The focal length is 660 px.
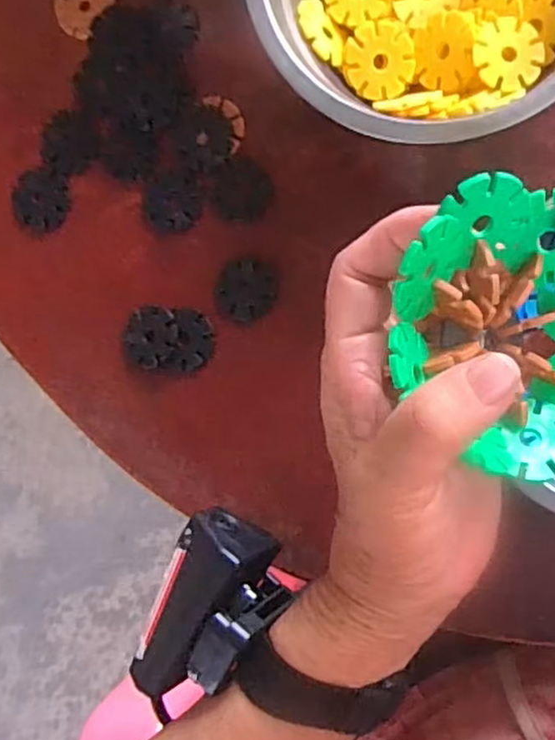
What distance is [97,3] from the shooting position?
394mm

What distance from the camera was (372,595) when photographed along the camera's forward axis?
20.6cm

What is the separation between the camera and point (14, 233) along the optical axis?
39.4 centimetres

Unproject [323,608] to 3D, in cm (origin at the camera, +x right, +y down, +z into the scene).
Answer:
(1.8, 8.5, 21.9)

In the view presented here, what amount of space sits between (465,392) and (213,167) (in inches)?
9.13

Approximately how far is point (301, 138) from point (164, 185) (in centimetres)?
7.4

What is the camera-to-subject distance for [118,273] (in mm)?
373

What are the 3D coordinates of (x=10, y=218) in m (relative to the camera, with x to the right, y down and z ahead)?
(-0.131, -0.072, 0.395)

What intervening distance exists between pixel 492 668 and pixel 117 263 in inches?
11.58

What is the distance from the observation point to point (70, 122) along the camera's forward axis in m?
0.40

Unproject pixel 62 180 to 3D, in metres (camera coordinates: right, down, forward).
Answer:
(-0.104, -0.092, 0.393)

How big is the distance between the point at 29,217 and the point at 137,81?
0.293 feet

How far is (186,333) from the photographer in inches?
14.04

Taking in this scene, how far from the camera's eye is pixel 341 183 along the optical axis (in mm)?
346

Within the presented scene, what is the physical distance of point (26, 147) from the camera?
39.9cm

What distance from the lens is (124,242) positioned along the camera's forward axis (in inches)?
14.74
